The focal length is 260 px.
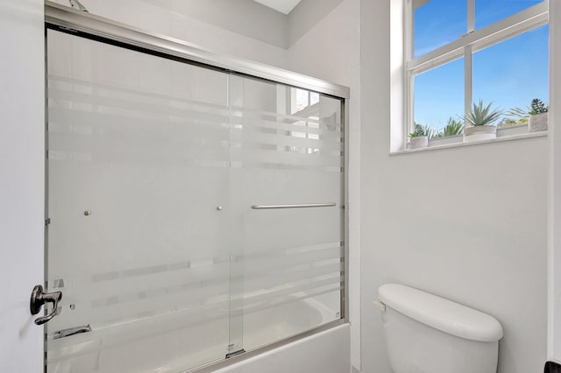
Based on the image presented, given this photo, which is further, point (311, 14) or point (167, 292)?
point (311, 14)

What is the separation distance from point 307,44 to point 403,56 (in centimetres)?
84

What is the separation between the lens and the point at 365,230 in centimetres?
149

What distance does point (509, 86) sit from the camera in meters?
1.05

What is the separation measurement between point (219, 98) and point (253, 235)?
704 millimetres

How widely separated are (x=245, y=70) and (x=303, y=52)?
0.98 meters

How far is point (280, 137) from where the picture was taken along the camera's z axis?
4.55 ft

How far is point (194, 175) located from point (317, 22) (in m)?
1.49

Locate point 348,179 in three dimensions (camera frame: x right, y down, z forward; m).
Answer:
(0.42, -0.05, 1.59)

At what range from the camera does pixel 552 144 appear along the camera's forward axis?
426mm

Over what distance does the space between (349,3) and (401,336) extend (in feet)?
6.05

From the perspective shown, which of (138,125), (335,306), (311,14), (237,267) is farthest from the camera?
(311,14)

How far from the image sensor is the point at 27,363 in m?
0.57

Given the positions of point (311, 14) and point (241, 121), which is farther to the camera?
point (311, 14)

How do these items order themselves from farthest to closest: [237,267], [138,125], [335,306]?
[335,306], [237,267], [138,125]

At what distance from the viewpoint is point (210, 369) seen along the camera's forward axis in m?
1.19

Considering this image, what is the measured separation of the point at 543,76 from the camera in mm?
956

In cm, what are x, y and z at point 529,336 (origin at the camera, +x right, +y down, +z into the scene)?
(85, 52, 89)

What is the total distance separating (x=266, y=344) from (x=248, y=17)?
2.28 meters

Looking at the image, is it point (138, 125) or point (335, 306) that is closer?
point (138, 125)

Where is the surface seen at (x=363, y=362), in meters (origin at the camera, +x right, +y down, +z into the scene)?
(0.47, 1.01, 1.48)

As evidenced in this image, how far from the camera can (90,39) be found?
1.00 meters

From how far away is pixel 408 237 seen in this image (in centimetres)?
127
